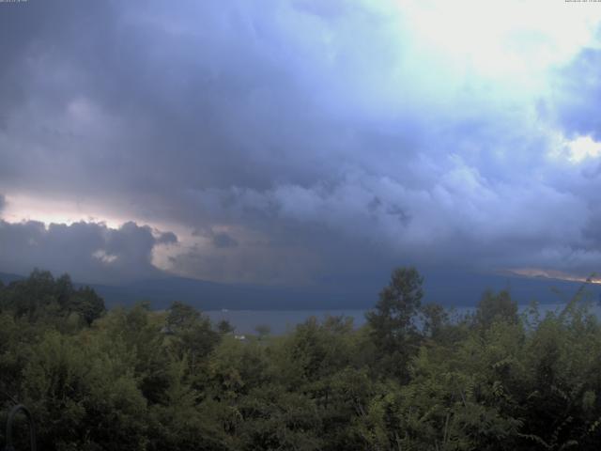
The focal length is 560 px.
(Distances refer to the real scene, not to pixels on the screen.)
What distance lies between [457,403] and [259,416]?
4018mm

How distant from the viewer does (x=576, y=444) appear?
264 inches

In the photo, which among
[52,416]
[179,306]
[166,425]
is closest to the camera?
[52,416]

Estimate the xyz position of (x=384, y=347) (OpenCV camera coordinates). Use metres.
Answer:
(2.28, 3.30, 15.12)

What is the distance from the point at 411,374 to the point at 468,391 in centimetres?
139

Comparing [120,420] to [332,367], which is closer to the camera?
[120,420]

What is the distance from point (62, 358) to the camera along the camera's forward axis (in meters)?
8.33

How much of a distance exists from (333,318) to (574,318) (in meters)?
6.89

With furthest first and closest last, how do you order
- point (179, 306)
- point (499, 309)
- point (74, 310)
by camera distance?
point (74, 310) → point (499, 309) → point (179, 306)

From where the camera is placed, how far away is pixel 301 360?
40.1 feet

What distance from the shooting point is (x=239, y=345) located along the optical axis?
1280 cm

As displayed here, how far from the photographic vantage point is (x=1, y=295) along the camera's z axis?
19578 mm

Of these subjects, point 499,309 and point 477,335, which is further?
point 499,309

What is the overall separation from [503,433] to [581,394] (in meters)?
1.06

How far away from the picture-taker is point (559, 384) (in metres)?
7.03

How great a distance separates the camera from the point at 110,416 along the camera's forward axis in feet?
26.6

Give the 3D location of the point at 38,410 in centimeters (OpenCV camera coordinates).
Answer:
(-354, 249, 752)

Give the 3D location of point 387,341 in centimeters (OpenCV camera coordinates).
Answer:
(237, 316, 1519)

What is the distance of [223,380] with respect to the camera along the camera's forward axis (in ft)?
39.0

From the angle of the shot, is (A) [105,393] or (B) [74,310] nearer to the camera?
(A) [105,393]

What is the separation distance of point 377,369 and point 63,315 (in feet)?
33.2

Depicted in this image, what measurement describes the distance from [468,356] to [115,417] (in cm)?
527

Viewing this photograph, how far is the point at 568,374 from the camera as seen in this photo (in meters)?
6.97
